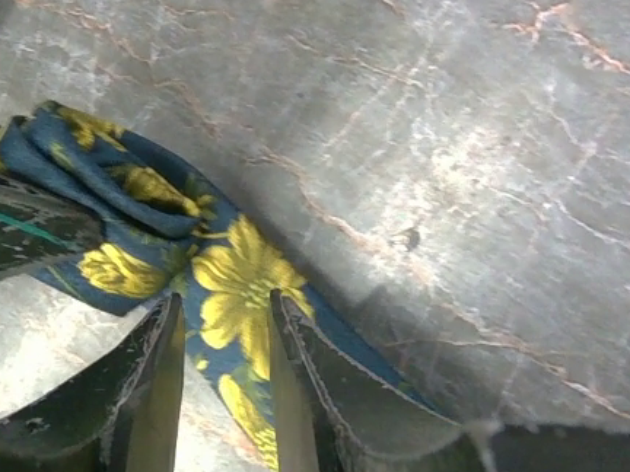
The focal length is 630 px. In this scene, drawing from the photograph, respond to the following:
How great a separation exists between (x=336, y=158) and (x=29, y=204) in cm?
8.1

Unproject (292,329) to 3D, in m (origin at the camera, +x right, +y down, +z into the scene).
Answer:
(-0.004, 0.017, 0.117)

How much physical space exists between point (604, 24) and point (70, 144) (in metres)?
0.124

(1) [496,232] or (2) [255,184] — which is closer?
(1) [496,232]

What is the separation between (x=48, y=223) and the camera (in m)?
0.153

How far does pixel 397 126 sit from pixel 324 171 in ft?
0.077

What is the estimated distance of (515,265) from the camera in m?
0.154

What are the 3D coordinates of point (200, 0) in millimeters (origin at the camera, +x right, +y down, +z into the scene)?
(-36, -74, 196)

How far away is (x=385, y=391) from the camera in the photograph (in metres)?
0.092

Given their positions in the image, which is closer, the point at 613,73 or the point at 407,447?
the point at 407,447

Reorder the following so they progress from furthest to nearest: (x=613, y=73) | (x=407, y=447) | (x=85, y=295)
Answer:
(x=85, y=295), (x=613, y=73), (x=407, y=447)

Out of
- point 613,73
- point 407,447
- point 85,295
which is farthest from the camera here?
point 85,295

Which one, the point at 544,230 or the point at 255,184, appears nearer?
the point at 544,230

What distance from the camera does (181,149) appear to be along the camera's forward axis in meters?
0.200

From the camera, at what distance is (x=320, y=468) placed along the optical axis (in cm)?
6.6

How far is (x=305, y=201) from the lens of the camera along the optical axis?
0.587 feet

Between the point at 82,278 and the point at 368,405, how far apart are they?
0.112 metres

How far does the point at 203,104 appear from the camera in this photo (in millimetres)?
196

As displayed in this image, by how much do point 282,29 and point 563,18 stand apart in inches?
2.90

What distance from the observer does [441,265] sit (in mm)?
162

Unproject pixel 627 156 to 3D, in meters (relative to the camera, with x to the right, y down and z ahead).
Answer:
(0.066, -0.017, 0.144)

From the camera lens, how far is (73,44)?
0.731 ft

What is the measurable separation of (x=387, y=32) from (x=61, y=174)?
0.300 ft
